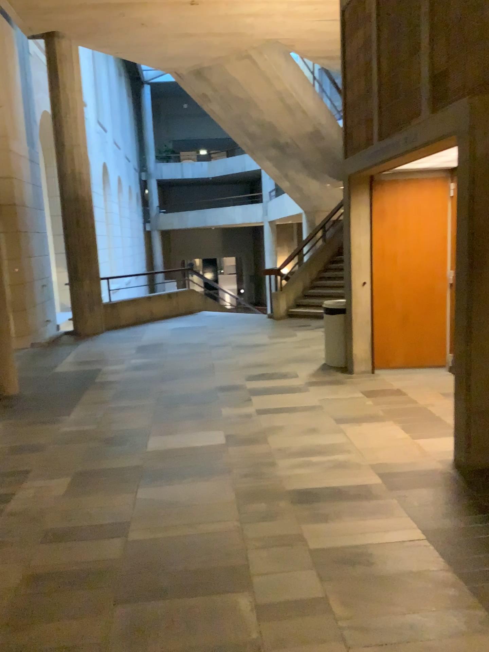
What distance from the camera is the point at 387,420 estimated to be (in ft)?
14.4

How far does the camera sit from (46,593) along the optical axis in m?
2.40

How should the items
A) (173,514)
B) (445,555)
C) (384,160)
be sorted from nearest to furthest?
(445,555)
(173,514)
(384,160)

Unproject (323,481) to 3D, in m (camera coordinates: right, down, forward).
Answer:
(0.50, 1.01, 3.37)

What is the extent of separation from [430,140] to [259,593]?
2.96 m

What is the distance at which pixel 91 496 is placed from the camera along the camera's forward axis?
129 inches

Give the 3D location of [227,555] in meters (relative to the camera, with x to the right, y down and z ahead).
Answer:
(-0.08, 1.14, 2.63)

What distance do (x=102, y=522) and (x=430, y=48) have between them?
4.11m

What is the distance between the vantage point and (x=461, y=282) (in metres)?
3.30

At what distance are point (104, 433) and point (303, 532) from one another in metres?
2.14

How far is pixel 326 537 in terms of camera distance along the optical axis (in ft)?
9.00

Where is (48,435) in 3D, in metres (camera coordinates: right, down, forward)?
(-1.57, 0.94, 4.37)

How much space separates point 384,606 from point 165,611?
0.90 metres

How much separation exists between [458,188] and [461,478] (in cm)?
176

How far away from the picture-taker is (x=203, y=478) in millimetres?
3471

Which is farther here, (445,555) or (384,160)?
(384,160)

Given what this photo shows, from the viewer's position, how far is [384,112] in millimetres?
4918

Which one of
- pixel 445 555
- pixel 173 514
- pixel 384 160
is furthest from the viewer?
pixel 384 160

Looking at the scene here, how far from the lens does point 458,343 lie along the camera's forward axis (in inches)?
134

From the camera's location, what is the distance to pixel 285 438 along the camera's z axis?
4105 mm

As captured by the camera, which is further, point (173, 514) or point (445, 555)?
point (173, 514)

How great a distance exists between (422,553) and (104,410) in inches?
126
